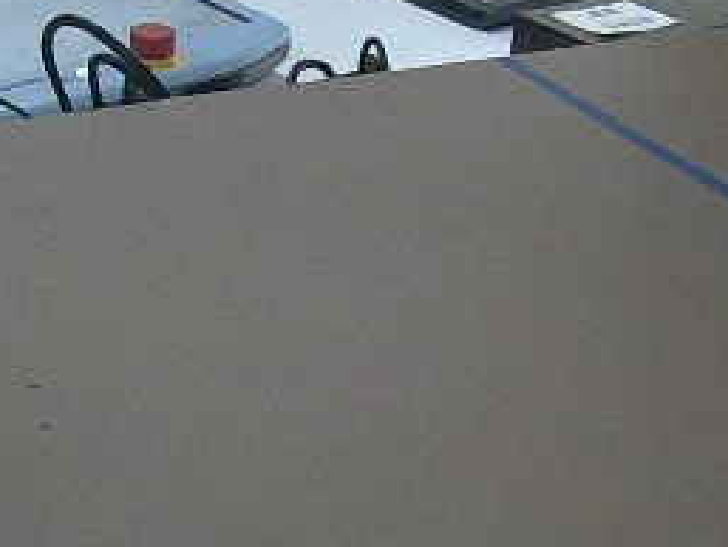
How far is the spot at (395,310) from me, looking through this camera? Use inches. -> 17.9 in
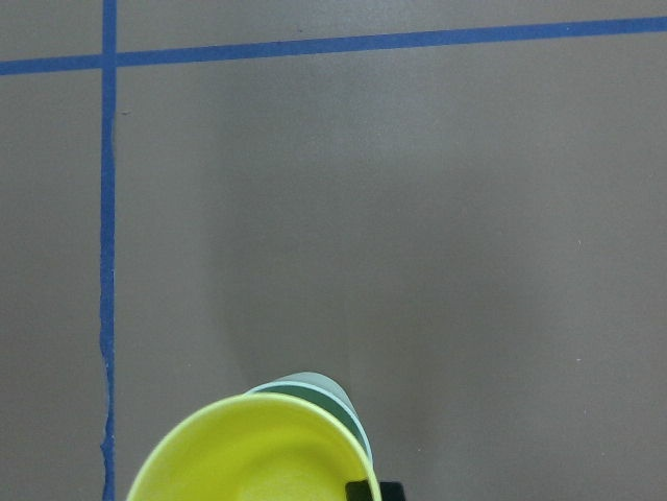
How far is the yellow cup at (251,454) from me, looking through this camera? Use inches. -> 7.9 in
